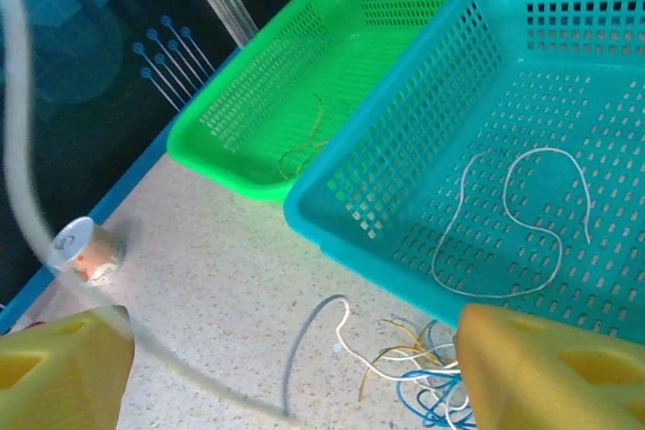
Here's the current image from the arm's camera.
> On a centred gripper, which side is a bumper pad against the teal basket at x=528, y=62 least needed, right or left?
Left
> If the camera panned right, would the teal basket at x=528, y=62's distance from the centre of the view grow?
No
